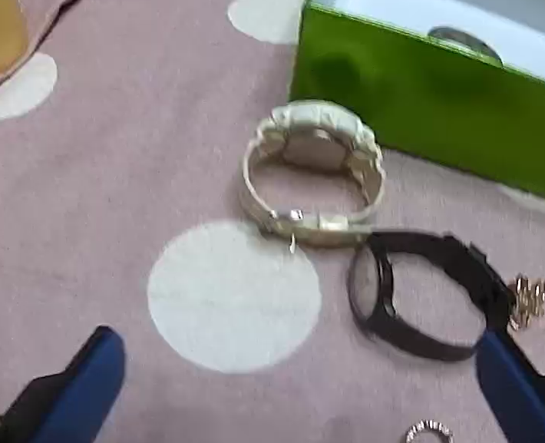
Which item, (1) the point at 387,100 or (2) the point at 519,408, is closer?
(2) the point at 519,408

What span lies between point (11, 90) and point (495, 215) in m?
0.290

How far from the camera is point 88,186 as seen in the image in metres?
0.219

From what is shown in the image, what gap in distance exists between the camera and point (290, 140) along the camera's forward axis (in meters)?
0.216

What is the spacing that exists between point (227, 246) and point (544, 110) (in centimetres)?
16.4

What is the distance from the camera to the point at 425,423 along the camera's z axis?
17.1cm

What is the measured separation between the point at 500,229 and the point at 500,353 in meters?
0.158

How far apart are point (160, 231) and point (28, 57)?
0.540ft

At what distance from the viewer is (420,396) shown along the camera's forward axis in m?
0.179

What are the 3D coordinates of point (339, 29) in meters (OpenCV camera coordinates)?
(0.029, -0.086, 0.197)

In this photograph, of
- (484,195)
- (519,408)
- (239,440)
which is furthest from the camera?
(484,195)

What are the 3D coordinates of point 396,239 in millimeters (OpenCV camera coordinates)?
(53, 8, 198)

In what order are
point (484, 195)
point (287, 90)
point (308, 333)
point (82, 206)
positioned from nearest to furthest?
point (308, 333)
point (82, 206)
point (484, 195)
point (287, 90)

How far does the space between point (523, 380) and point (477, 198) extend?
0.576 feet

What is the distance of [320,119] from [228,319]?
0.094m

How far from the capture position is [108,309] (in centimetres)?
18.7

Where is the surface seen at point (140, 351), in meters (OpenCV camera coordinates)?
(-0.053, 0.052, 0.179)

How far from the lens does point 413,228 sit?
224 mm

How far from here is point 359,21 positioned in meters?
0.191

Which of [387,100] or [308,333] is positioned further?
[387,100]

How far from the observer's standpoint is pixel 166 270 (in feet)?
0.656

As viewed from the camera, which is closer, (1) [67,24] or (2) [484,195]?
(2) [484,195]

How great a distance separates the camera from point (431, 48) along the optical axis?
0.191 meters
